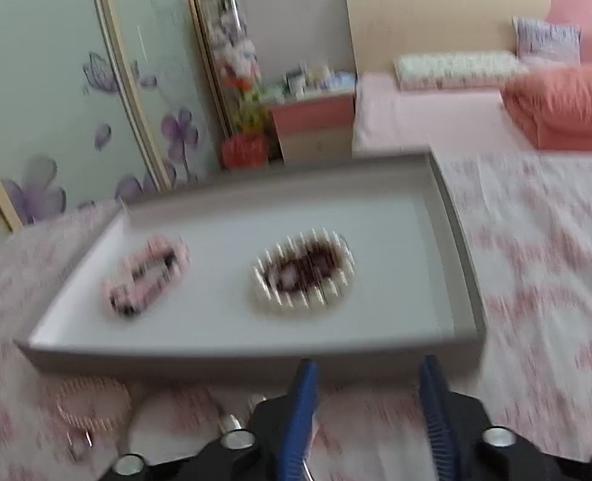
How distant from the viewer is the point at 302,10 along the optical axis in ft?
6.250

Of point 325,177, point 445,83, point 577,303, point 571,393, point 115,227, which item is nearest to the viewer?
point 571,393

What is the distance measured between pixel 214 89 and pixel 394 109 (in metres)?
1.260

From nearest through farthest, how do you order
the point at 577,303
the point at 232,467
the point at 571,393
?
the point at 232,467
the point at 571,393
the point at 577,303

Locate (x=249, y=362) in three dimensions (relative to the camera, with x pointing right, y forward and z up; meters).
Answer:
(-0.023, 0.169, -0.056)

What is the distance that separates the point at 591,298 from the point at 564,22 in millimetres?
2292

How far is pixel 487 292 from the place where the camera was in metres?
0.202

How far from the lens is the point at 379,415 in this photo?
159 mm

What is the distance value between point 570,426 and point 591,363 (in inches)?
1.61

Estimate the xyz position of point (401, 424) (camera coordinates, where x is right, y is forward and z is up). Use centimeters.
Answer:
(4.6, 15.2, -8.4)

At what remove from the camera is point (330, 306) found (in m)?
0.226

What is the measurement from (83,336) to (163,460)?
14.7cm

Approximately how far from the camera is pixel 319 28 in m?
1.954

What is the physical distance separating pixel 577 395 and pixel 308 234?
0.218m

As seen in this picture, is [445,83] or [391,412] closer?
[391,412]

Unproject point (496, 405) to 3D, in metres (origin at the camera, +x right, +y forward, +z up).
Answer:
(0.091, 0.144, -0.077)

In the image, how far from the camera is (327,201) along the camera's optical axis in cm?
32.7

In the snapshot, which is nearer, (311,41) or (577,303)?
(577,303)

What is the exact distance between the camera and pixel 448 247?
23.0 centimetres

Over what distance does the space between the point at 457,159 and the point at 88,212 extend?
497 millimetres

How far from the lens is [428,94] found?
1524 mm

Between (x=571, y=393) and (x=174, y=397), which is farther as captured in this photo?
(x=174, y=397)

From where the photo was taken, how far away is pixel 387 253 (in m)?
0.253
